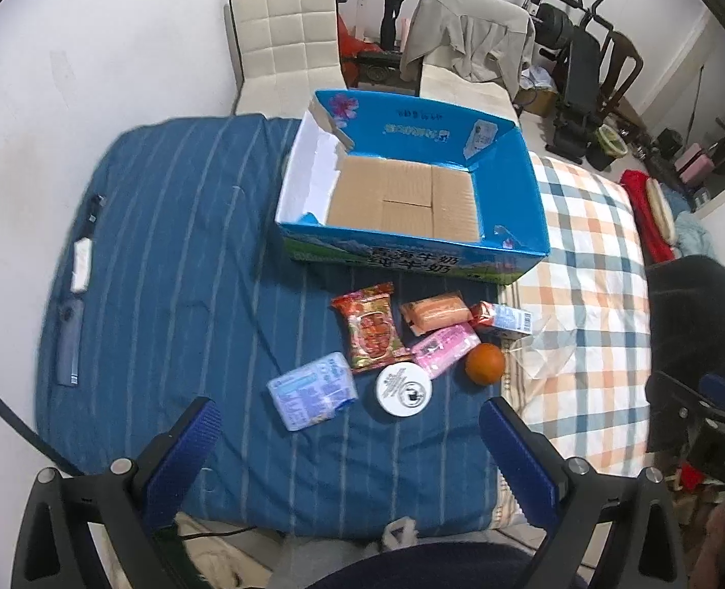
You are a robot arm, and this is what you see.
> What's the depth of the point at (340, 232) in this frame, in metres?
0.354
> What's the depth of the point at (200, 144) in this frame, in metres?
0.461
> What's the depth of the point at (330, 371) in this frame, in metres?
0.372
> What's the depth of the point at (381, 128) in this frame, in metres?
0.460
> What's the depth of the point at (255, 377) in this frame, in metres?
0.386
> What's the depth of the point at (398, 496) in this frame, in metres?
0.346
